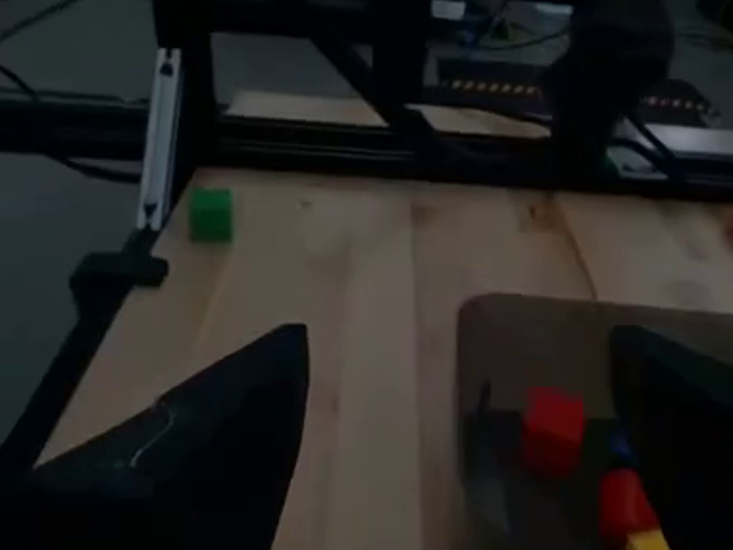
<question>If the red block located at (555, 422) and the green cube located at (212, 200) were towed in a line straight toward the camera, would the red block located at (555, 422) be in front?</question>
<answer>yes</answer>
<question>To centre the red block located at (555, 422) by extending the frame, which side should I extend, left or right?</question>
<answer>right</answer>
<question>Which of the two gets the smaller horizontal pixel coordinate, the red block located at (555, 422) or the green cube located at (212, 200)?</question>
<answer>the green cube</answer>
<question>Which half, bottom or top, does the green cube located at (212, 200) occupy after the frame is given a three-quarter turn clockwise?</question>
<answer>bottom</answer>
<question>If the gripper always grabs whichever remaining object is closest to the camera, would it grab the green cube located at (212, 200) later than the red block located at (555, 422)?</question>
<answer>yes</answer>
